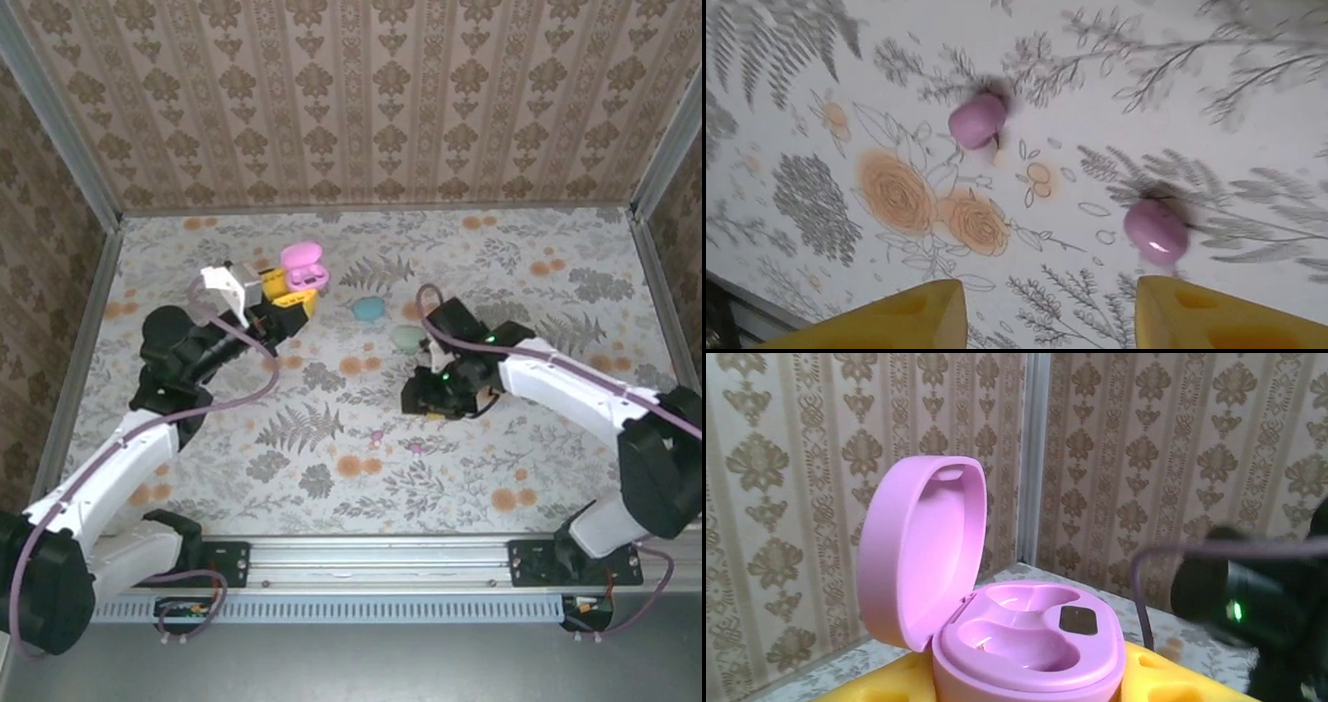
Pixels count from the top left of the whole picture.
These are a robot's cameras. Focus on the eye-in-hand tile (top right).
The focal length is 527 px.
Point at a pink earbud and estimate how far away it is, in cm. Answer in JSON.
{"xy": [976, 120], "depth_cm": 17.5}
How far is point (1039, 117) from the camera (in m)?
0.178
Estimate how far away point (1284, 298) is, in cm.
16.1
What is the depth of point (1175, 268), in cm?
17.5
